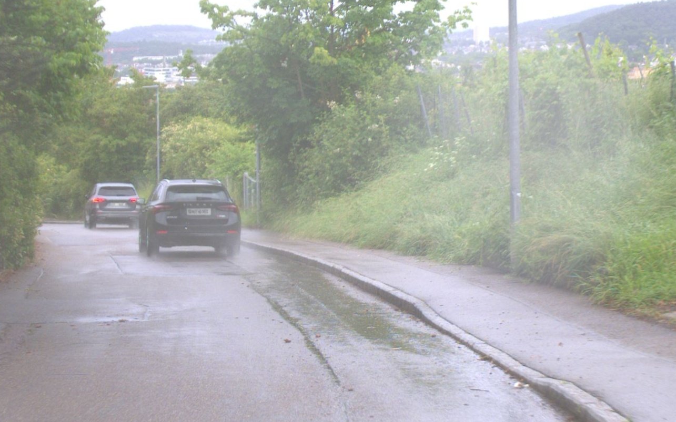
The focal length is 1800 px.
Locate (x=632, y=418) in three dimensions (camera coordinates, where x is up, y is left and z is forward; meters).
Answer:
(-1.10, -1.56, 9.63)

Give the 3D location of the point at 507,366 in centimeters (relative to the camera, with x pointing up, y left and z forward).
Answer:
(-117, -129, 1373)

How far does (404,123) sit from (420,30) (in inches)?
148

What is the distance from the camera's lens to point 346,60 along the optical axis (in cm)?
4253

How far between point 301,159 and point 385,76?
157 inches

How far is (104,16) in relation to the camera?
2767 cm

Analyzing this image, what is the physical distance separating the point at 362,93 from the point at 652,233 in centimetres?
2569

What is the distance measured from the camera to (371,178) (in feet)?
138

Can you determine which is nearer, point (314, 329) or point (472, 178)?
point (314, 329)

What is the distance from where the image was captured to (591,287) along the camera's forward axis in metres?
18.8

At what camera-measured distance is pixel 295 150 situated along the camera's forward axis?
46.3 metres

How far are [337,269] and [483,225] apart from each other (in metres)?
2.50

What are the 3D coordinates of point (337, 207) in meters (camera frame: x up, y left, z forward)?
(0.08, 0.01, 41.75)

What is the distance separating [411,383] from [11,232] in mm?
12775

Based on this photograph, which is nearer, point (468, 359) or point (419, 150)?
point (468, 359)

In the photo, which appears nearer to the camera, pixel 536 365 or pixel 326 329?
pixel 536 365

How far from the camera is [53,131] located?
25952 mm

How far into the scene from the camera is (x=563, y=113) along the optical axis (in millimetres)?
29572

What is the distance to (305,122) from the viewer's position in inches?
1747

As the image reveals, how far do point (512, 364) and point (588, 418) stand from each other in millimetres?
3252

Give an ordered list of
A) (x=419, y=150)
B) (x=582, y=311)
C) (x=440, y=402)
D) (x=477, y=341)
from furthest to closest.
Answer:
(x=419, y=150), (x=582, y=311), (x=477, y=341), (x=440, y=402)

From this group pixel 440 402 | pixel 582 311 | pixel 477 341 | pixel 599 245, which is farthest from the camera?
pixel 599 245

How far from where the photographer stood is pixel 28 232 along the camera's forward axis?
84.5 feet
